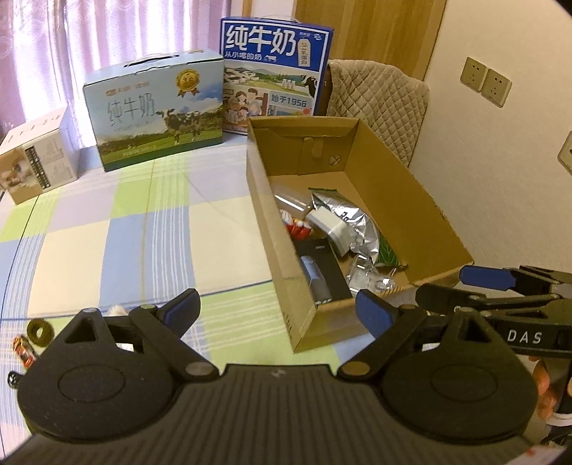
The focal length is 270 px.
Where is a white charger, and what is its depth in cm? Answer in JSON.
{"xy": [334, 227], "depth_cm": 34.6}
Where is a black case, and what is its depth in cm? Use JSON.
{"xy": [322, 272], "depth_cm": 32.5}
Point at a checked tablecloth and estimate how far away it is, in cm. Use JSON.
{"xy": [143, 229], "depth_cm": 39.4}
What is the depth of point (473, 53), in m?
0.490
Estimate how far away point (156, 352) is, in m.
0.066
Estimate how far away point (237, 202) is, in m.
0.455
